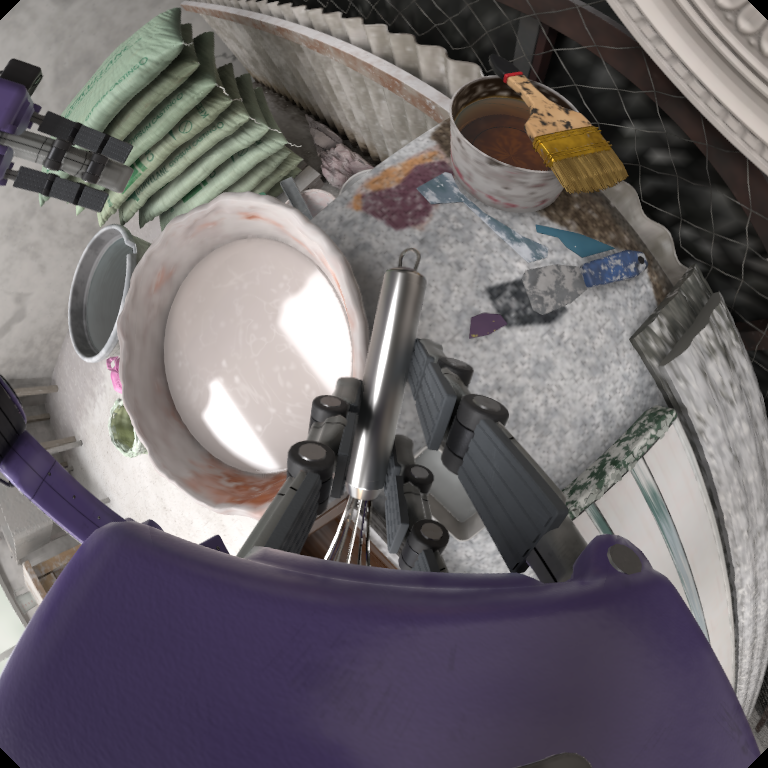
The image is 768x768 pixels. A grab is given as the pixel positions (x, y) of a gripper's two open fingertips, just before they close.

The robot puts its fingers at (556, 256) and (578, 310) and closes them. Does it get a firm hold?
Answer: No

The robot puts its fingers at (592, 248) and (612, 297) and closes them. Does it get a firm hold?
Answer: Yes

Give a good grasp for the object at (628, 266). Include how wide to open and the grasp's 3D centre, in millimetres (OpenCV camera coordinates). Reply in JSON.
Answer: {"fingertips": [[604, 247], [621, 291]], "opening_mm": 53, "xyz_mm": [253, -126, 272]}

